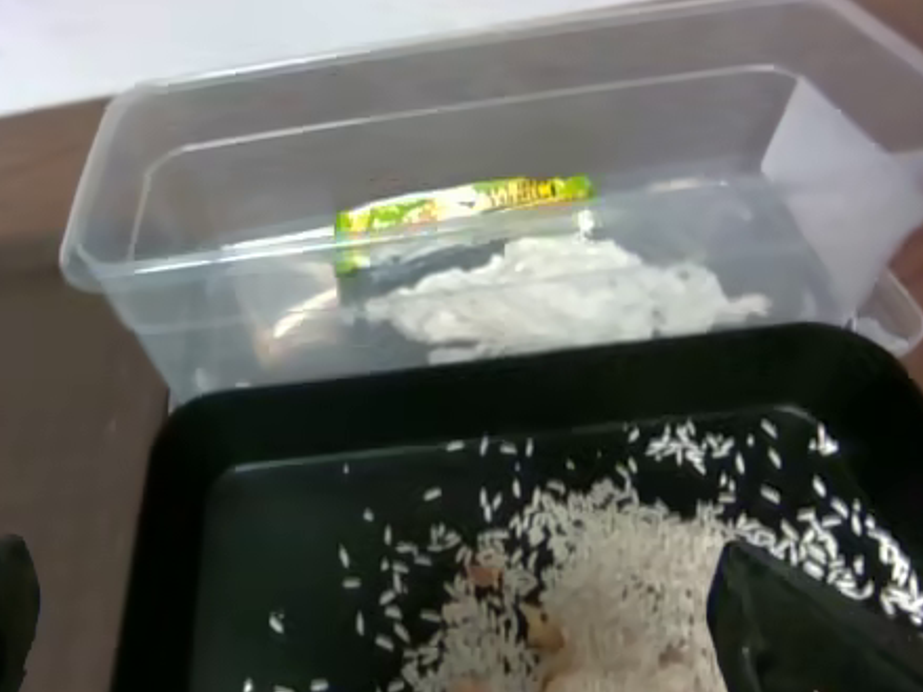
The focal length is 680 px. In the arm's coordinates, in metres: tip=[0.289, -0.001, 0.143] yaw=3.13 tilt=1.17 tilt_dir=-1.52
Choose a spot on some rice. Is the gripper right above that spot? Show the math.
Rice: at (644, 608)
Where the gripper would land: below the image
Error right in the image: about 0.073 m
Error up in the image: about 0.052 m
Image right, in the arm's axes = (cos(yaw), sin(yaw)) = (cos(3.13), sin(3.13)) = (-1.000, 0.012)
Image up, in the arm's axes = (-sin(yaw), cos(yaw)) = (-0.012, -1.000)
Move = error right * image right + error up * image up = 0.073 * (-1.000, 0.012) + 0.052 * (-0.012, -1.000) = (-0.074, -0.051) m
New position = tip + move = (0.289, -0.001) + (-0.074, -0.051) = (0.215, -0.052) m
Distance to move = sqrt((-0.074)^2 + (-0.051)^2) = 0.090 m
Lined up (within 0.02 m)? 0.090 >= 0.02, so no
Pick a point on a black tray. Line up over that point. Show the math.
Black tray: at (192, 524)
Where the gripper would land: below the image
Error right in the image: about -0.089 m
Error up in the image: about 0.091 m
Image right, in the arm's axes = (cos(yaw), sin(yaw)) = (cos(3.13), sin(3.13)) = (-1.000, 0.012)
Image up, in the arm's axes = (-sin(yaw), cos(yaw)) = (-0.012, -1.000)
Move = error right * image right + error up * image up = -0.089 * (-1.000, 0.012) + 0.091 * (-0.012, -1.000) = (0.088, -0.092) m
New position = tip + move = (0.289, -0.001) + (0.088, -0.092) = (0.377, -0.093) m
Distance to move = sqrt(0.088^2 + (-0.092)^2) = 0.127 m
Lined up already (within 0.02 m)? 0.127 >= 0.02, so no
